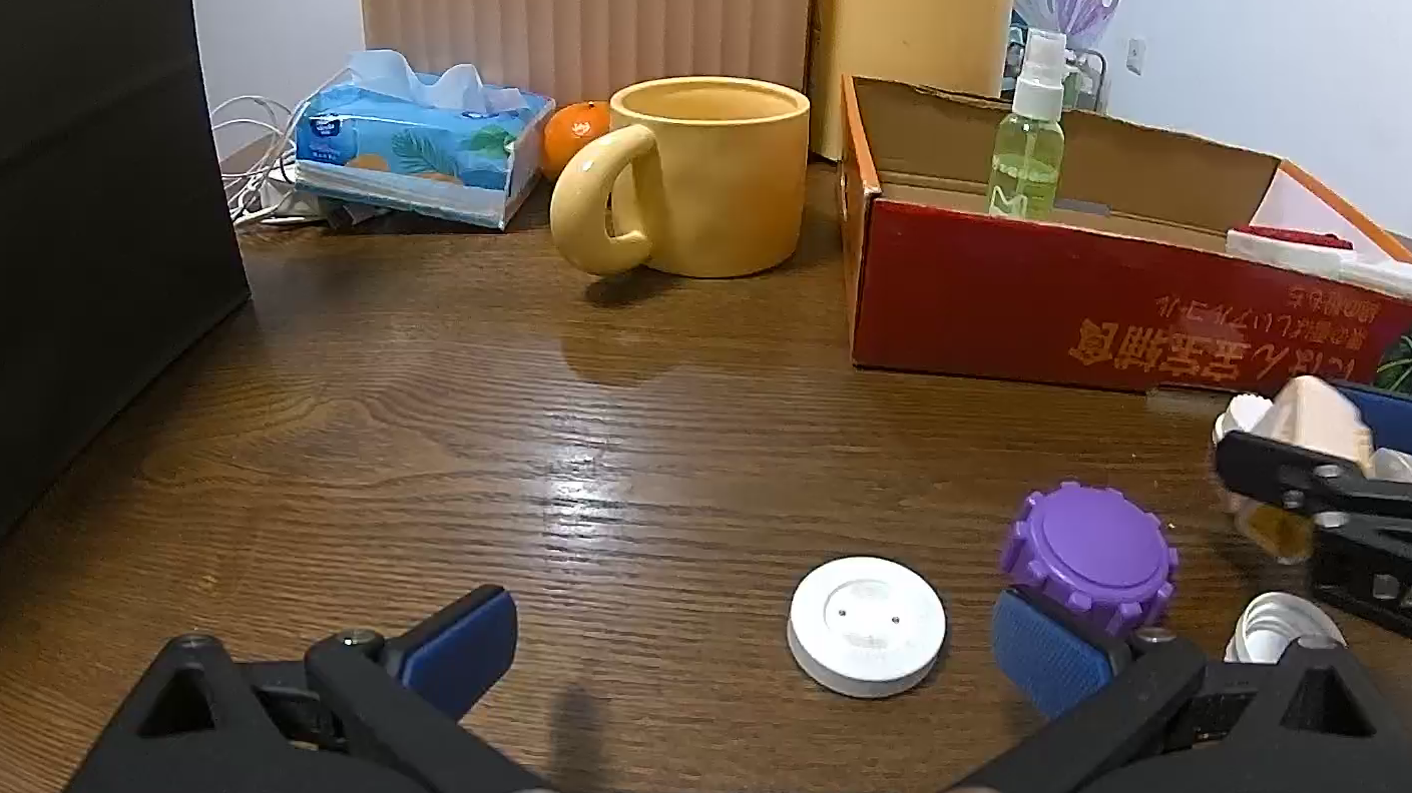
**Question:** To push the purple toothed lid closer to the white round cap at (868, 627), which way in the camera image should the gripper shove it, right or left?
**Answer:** Left

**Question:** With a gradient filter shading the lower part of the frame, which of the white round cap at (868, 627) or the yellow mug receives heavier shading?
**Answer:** The white round cap

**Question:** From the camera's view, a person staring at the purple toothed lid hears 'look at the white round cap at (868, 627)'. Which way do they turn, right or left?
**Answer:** Left

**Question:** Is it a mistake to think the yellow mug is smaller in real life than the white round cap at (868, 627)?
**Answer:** Yes

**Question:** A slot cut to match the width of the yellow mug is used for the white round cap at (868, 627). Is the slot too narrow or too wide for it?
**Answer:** Too wide

